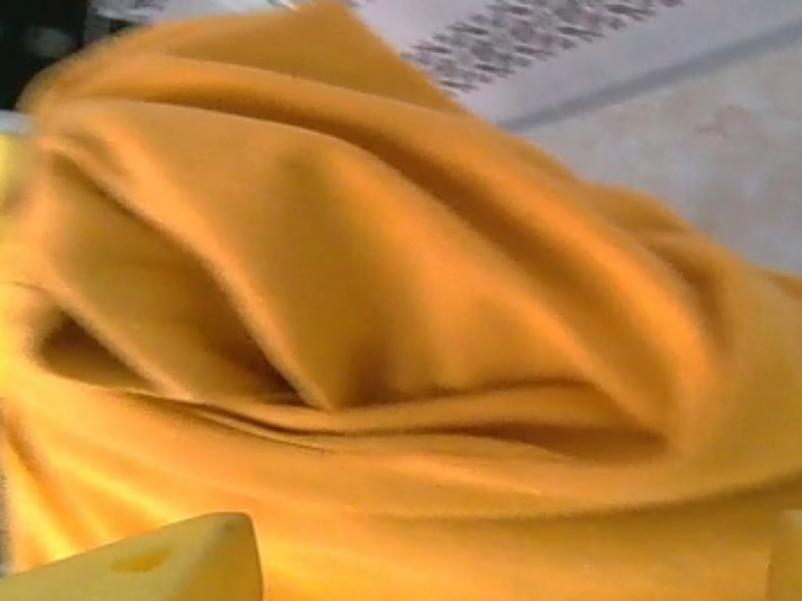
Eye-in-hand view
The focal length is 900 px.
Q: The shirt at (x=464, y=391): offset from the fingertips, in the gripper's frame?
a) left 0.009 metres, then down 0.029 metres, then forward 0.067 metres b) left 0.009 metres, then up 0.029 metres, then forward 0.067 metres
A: a
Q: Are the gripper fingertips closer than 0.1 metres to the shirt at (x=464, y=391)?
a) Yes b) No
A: a
